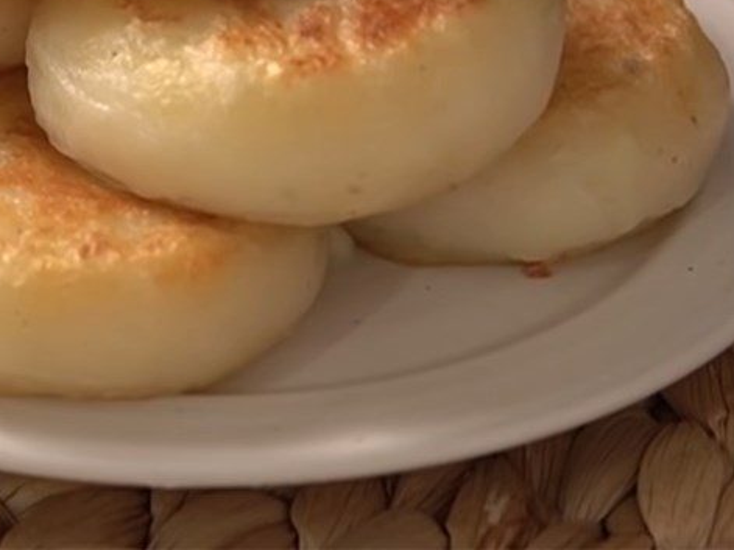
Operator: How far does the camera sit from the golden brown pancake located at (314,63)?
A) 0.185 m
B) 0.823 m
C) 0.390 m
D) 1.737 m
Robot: C
